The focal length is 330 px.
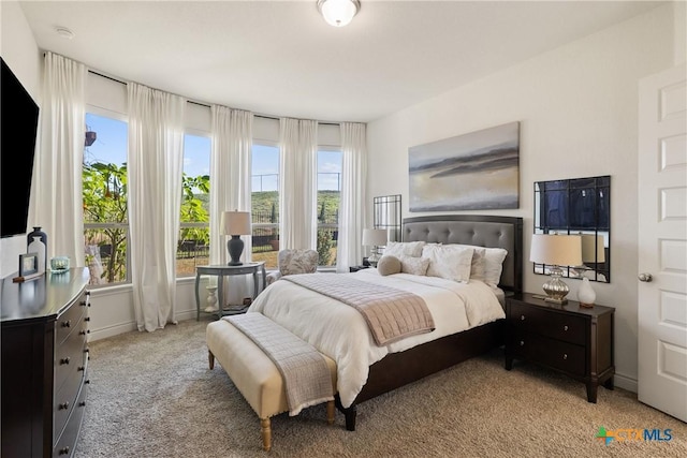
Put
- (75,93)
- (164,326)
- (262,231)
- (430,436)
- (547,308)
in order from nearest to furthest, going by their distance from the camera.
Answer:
1. (430,436)
2. (547,308)
3. (75,93)
4. (164,326)
5. (262,231)

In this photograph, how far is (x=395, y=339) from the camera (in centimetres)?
232

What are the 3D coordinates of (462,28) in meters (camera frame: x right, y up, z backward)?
(0.99, 1.68, -2.76)

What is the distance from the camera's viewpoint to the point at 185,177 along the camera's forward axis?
4602 mm

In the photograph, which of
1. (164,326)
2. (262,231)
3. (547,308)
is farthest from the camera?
(262,231)

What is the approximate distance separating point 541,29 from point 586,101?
0.74 metres

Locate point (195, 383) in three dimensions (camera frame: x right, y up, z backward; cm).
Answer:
(-122, -128, -273)

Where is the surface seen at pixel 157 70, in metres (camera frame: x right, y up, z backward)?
(-2.01, 1.71, -3.56)

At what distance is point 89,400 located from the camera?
248 cm

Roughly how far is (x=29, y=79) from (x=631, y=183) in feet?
16.8

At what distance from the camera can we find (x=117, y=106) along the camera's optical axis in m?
3.87

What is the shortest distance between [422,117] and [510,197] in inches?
67.5

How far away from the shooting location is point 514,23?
2684 mm

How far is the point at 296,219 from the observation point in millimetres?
5266

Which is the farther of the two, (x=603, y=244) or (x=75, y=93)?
(x=75, y=93)

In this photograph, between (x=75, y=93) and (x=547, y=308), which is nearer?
(x=547, y=308)

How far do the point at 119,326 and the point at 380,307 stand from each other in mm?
3341

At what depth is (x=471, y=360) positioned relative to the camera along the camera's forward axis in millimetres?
3172

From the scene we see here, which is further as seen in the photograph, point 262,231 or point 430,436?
point 262,231

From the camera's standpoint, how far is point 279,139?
17.1 ft

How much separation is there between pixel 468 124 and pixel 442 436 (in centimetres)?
325

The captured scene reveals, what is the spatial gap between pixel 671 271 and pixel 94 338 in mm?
5290

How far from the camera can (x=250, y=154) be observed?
16.2 feet
